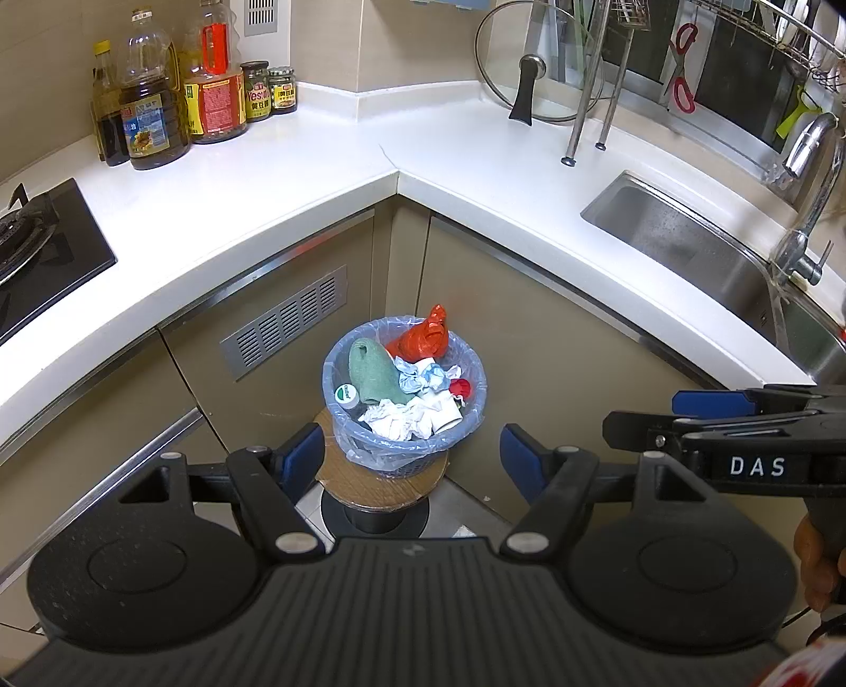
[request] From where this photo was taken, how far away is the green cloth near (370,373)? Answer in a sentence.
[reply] From the viewpoint of this photo, the green cloth near (370,373) is 56.3 cm away.
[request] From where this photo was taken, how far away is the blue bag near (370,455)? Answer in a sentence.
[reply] From the viewpoint of this photo, the blue bag near (370,455) is 53.5 cm away.
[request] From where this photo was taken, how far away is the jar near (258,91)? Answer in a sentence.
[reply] From the viewpoint of this photo, the jar near (258,91) is 62.7 cm away.
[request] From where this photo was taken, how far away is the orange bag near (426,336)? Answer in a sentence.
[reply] From the viewpoint of this photo, the orange bag near (426,336) is 59.7 cm away.
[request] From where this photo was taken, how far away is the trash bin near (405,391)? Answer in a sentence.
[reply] From the viewpoint of this photo, the trash bin near (405,391) is 57.4 cm away.
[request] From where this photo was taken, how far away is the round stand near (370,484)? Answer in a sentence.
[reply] From the viewpoint of this photo, the round stand near (370,484) is 66.4 cm away.
